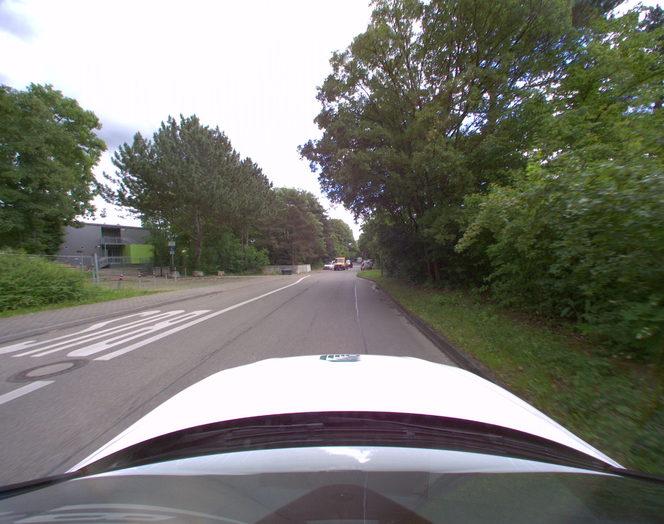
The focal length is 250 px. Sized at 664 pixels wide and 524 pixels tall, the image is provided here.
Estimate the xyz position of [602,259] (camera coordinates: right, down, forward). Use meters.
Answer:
(3.31, -0.01, 3.09)

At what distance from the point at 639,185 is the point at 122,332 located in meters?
9.61

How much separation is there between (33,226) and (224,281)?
630 inches

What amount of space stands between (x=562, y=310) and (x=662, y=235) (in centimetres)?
150

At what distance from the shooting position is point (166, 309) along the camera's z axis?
8.40 meters

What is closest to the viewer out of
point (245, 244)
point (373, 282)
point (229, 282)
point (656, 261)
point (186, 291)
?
point (656, 261)

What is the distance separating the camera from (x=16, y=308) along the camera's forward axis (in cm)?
777

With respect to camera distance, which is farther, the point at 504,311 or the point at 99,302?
the point at 99,302

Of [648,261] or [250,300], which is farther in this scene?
[250,300]

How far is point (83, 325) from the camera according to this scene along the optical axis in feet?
21.1

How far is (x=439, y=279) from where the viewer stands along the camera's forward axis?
1039 cm

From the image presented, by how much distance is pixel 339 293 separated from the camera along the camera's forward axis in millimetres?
11879

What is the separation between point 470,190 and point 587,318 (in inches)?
164

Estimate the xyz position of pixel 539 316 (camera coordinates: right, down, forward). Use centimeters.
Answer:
(377, 103, 462)

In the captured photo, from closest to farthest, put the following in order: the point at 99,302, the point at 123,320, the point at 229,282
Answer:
the point at 123,320 → the point at 99,302 → the point at 229,282

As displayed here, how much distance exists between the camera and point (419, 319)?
572cm

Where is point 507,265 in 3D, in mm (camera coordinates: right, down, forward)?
(3235, 103, 4705)

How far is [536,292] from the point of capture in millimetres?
4627

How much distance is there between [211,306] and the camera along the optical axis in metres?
8.87

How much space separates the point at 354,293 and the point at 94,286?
11211 millimetres

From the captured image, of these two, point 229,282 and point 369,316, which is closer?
point 369,316

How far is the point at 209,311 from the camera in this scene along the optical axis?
307 inches

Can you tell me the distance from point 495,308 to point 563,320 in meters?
1.40
